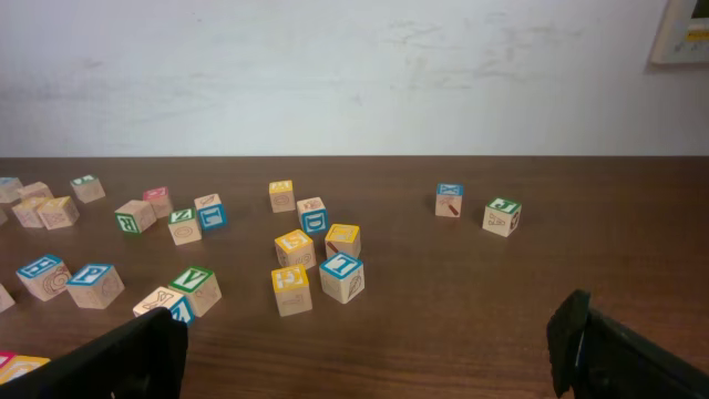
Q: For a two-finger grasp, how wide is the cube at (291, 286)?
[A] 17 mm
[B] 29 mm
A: [B] 29 mm
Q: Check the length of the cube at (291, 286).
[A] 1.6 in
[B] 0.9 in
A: [A] 1.6 in
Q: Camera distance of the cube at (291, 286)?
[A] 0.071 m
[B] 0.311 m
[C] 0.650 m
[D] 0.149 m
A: [B] 0.311 m
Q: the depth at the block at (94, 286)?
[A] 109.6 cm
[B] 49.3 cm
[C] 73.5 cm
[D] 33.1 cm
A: [D] 33.1 cm
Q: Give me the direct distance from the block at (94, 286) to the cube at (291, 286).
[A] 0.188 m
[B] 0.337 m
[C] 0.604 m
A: [A] 0.188 m
